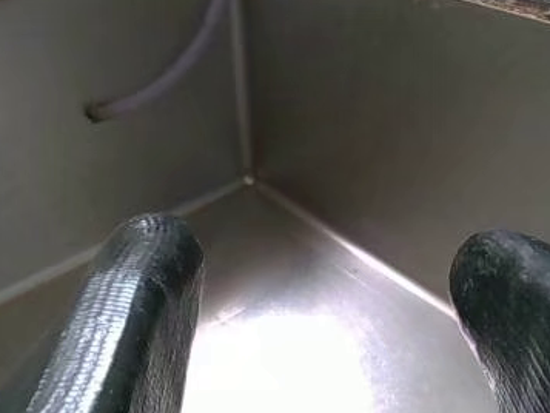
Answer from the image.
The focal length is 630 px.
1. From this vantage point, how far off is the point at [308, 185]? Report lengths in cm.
It's 53.4 cm away.
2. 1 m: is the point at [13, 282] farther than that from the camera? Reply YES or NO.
NO
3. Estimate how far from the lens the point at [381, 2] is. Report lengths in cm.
It's 39.2 cm away.
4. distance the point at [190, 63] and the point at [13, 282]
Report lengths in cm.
Best guess: 22.4 cm.
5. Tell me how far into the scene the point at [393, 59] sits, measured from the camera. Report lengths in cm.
40.2 cm, roughly.
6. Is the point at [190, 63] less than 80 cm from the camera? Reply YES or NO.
YES
